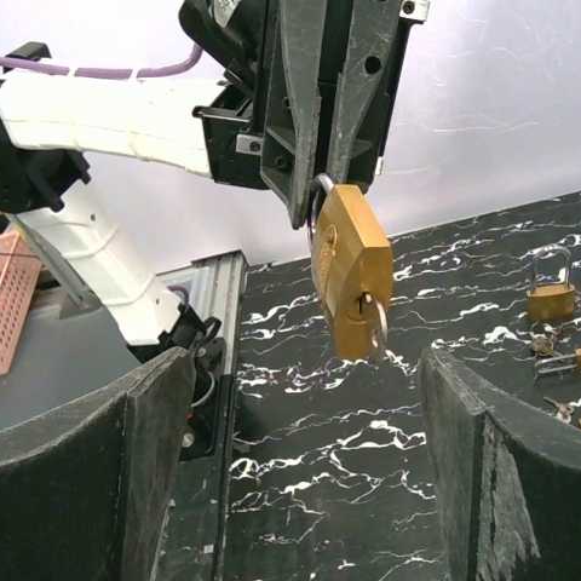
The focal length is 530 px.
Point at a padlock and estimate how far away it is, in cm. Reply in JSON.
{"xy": [350, 272], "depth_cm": 15.9}
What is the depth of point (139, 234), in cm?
90.5
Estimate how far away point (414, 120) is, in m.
0.796
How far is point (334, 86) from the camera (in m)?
0.236
